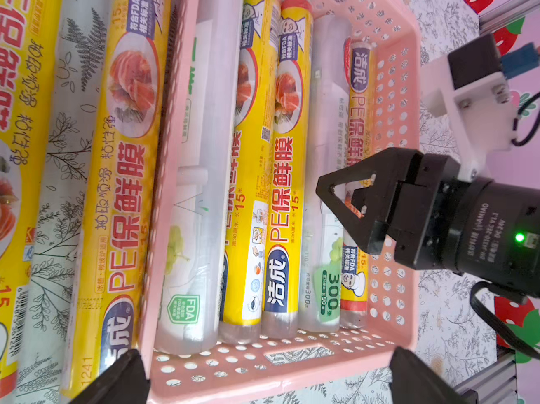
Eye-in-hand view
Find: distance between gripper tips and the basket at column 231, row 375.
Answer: 0.101 meters.
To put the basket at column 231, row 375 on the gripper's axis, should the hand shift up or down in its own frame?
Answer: Down.
